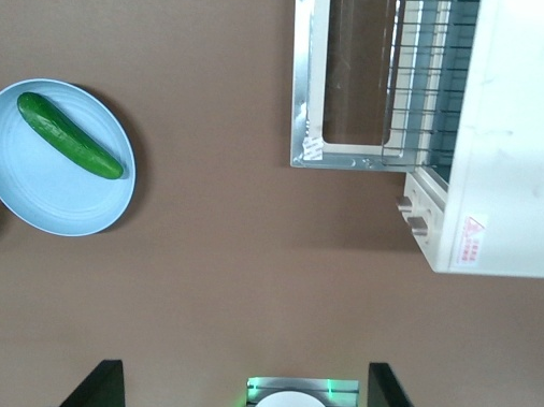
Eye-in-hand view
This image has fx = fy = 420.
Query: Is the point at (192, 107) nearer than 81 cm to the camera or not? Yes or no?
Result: Yes.
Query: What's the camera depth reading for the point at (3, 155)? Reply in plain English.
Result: Close to 61.0 cm.
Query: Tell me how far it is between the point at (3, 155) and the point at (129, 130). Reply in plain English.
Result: approx 19.3 cm
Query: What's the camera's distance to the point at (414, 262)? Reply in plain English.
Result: About 62.9 cm.
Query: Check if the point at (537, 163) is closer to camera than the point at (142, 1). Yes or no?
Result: Yes.
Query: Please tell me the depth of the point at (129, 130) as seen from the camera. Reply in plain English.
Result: Looks like 59.4 cm.
